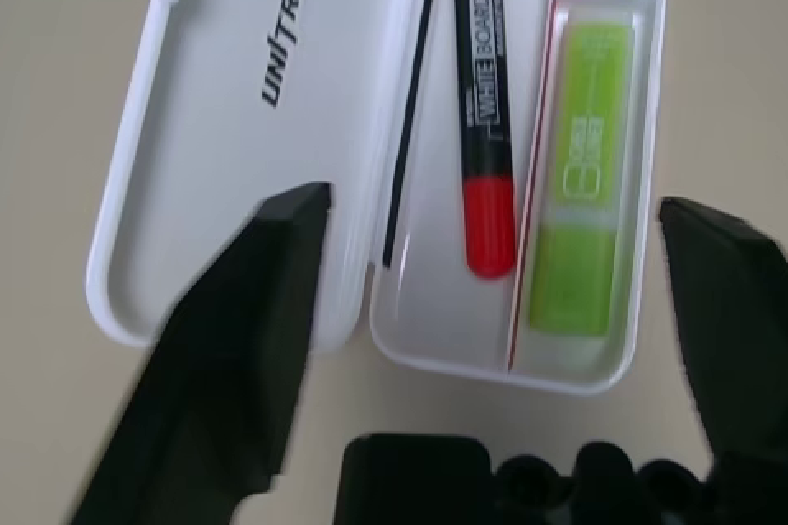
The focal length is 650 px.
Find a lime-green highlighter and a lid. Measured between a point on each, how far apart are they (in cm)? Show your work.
Lime-green highlighter: at (573, 277), depth ≈ 20.8 cm
Lid: at (280, 13), depth ≈ 20.4 cm
Gap across the image ≈ 12.5 cm
Depth gap = 20.8 - 20.4 = 0.4 cm
Distance = √(gap across the image² + depth gap²) = √(12.5² + 0.4²) = 12.5 cm
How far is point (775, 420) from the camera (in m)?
0.085
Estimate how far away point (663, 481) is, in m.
0.068
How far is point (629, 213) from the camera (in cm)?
21.6
